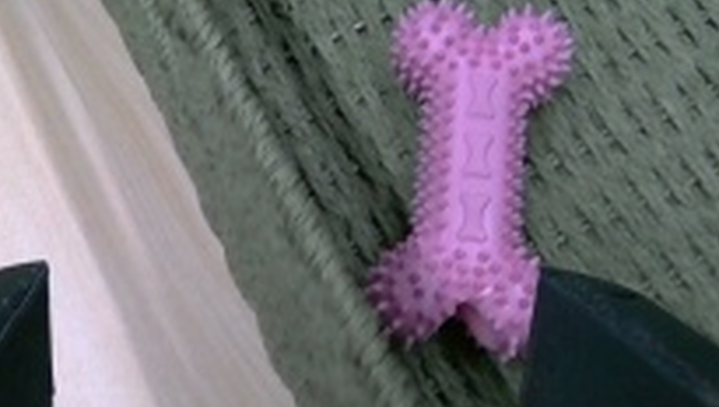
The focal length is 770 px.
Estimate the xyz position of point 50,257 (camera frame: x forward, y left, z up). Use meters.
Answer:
(0.253, 0.108, -0.019)

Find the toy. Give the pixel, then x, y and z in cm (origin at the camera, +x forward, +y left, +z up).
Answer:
(471,180), at (24.2, -3.2, 0.6)

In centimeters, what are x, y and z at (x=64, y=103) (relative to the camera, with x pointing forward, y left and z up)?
(27.5, 11.1, 3.8)

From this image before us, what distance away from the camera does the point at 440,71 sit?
10.15 inches

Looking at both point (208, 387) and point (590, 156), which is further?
point (590, 156)

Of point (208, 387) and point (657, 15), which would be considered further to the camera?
point (657, 15)

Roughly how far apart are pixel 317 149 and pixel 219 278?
0.057 m

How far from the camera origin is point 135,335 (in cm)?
24.7

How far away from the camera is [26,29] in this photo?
28.5 centimetres

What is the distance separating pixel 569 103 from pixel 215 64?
0.173 metres

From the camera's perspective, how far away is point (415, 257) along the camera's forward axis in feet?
0.765

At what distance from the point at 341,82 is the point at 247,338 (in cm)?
9.9

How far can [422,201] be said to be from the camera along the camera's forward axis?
249mm

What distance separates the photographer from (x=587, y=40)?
0.300 meters

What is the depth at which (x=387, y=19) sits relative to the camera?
297mm

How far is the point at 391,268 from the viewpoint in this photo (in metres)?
0.232

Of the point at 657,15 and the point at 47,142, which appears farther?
the point at 657,15

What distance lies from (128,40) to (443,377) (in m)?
0.163
